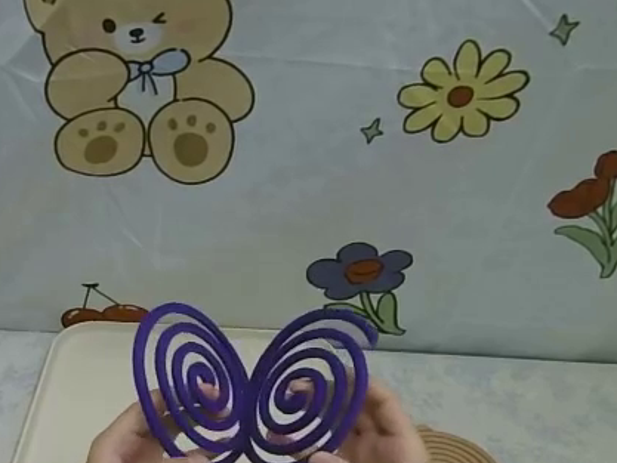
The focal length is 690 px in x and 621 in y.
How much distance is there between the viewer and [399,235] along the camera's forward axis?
66.5 cm

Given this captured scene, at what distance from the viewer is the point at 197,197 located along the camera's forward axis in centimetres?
63.5

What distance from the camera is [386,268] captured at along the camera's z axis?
691 mm

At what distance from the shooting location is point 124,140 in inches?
23.66

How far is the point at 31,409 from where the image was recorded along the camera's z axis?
0.625m

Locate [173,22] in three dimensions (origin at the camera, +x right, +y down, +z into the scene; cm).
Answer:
(-10.0, -16.8, 53.0)

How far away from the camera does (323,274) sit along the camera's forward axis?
69.9cm

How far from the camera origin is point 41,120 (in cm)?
55.4

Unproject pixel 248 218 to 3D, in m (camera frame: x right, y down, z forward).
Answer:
(-0.055, -0.013, 0.647)

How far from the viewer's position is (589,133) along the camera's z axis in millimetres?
619

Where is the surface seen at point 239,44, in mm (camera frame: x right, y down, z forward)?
(-55, -157, 562)

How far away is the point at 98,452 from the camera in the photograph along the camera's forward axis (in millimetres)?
375
